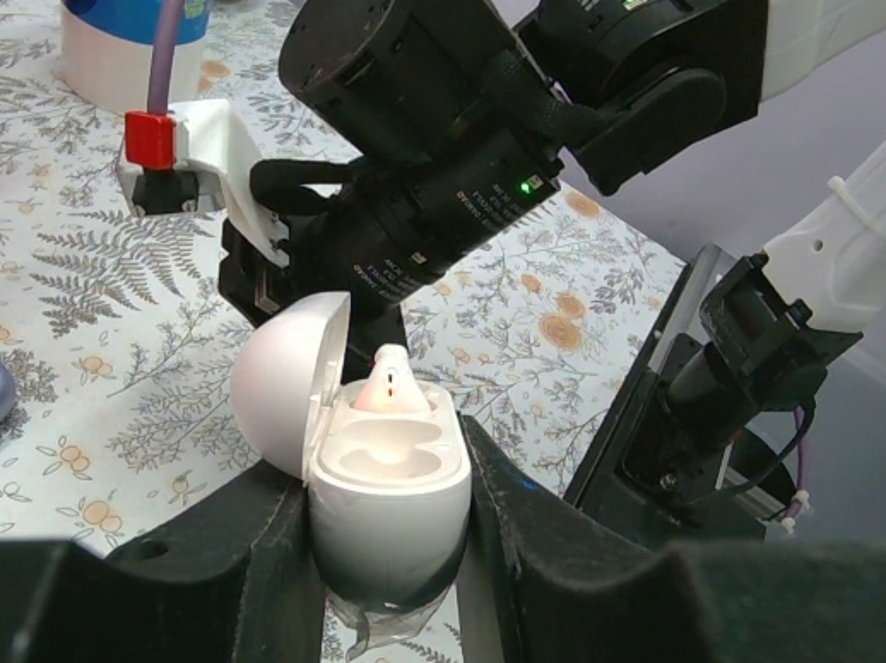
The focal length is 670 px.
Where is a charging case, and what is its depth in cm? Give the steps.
Location: (387, 475)
Edges: (287, 310), (443, 589)
Apparent size = sqrt((443 - 287)^2 + (589 - 310)^2) = 320 px
True size: about 4.9 cm
Distance from the camera = focal length * true size / apparent size = 670 * 4.9 / 320 = 10.3 cm
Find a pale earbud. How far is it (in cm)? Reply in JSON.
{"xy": [390, 392], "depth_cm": 12.0}
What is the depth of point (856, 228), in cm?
37.9
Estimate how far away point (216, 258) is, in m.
0.477
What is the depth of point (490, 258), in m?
0.590
